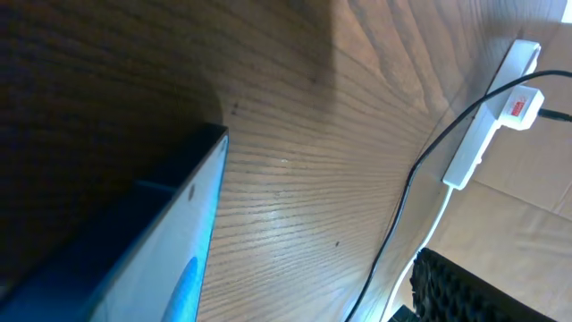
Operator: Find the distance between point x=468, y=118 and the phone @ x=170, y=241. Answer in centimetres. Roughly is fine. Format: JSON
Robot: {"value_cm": 41}
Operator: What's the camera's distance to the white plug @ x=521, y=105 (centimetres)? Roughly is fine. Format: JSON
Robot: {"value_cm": 35}
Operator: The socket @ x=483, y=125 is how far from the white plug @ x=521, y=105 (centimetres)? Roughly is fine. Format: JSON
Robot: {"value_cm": 5}
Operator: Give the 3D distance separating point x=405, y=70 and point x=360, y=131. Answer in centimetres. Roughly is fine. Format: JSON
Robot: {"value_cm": 5}
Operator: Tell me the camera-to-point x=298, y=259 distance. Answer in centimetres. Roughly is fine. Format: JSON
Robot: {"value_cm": 18}
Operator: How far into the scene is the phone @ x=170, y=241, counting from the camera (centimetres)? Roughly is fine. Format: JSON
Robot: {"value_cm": 6}
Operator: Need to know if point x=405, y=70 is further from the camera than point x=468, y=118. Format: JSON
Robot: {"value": false}
